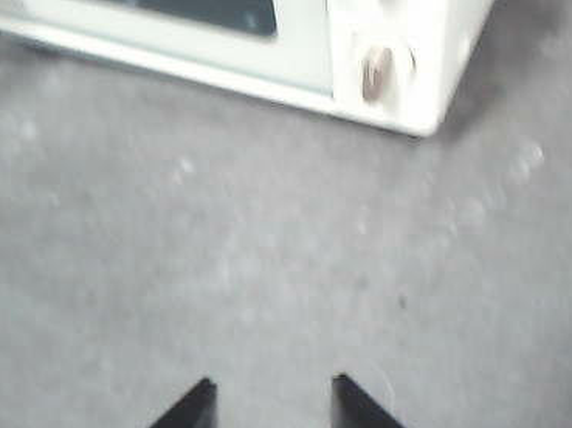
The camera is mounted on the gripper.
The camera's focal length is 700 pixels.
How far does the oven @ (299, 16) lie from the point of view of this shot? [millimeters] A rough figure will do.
392

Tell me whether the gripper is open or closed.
The gripper is open, with a clear gap between its two fingers.

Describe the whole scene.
A white appliance that looks like a toaster oven or microwave sits on a mottled grey surface, with only its lower part in view at the top. Two dark gripper fingertips poke in from the bottom edge. The surface between them and the appliance is mostly empty, and the picture is rather blurry.

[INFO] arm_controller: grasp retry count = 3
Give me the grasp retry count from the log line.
The grasp retry count is 3.

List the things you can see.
I can see part of a white appliance with a knob, a grey surface, and two dark gripper fingertips.

